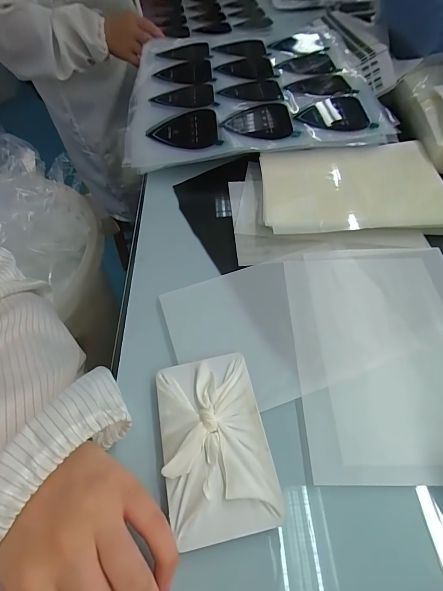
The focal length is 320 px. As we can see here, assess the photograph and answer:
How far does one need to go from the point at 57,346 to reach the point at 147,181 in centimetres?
21.7

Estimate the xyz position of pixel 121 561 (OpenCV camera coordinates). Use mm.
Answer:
(-49, 131, 159)

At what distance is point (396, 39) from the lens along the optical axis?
59.8 cm

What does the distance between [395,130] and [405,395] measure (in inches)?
12.28

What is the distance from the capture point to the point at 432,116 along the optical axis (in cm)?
37.9

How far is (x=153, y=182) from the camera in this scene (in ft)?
1.281

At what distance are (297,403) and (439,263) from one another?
0.195 metres

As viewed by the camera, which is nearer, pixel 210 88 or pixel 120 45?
pixel 210 88

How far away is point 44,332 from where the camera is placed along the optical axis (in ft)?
0.965

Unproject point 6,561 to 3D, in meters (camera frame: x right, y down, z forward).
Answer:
(-0.107, 0.132, 0.161)

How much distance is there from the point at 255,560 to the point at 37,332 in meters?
0.242

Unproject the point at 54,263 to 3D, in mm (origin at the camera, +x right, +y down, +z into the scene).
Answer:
(-335, -63, 648)

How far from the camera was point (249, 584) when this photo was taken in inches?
7.12

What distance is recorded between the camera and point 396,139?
381 mm

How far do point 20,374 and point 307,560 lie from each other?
0.230m

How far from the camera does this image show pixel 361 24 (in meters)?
0.664

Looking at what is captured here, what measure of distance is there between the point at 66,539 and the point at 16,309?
203mm

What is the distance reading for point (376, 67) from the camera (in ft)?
1.530

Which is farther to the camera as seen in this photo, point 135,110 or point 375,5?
point 375,5

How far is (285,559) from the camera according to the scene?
0.185 metres

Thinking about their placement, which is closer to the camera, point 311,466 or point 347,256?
point 311,466

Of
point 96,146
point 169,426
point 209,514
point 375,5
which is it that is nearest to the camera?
point 209,514

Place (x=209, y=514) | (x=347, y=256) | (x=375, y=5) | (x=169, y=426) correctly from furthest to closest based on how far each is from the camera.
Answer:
(x=375, y=5)
(x=347, y=256)
(x=169, y=426)
(x=209, y=514)
